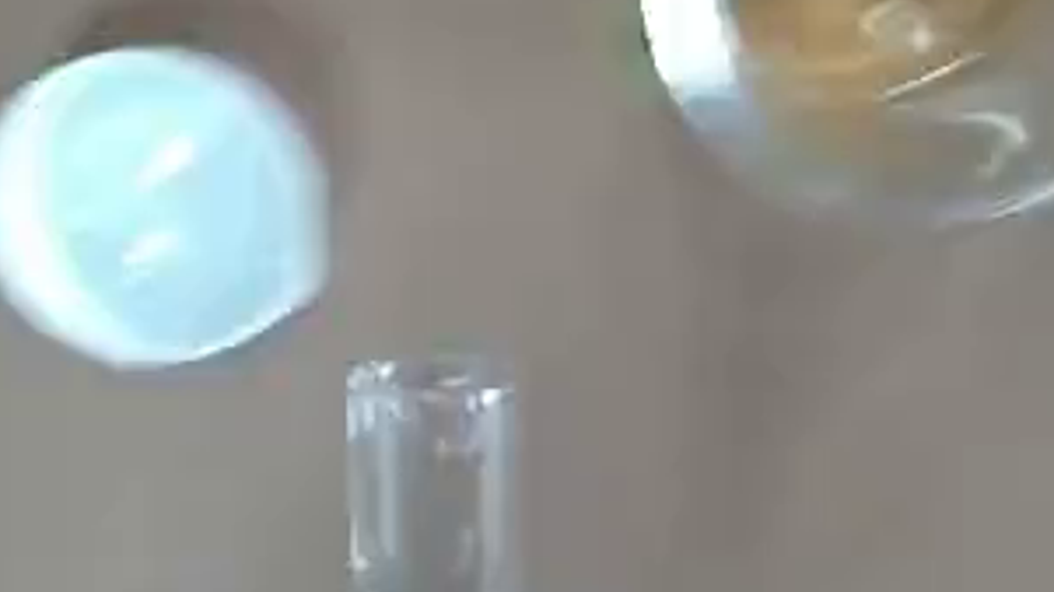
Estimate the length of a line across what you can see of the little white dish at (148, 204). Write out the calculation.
True size ≈ 6.8 cm
Opposite edges: (148, 47), (148, 366)
Size in the image = 366 − 47 = 319 px
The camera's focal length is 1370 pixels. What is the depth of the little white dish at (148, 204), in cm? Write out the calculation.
Depth = focal length × true size ÷ size in the image = 1370 × 6.8 ÷ 319 = 29.2 cm
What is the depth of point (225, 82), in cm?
26.9
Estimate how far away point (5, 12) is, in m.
0.29
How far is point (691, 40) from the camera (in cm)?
19.6
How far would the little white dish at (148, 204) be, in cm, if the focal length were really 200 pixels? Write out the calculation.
Depth = focal length × true size ÷ size in the image = 200 × 6.8 ÷ 319 = 4.3 cm
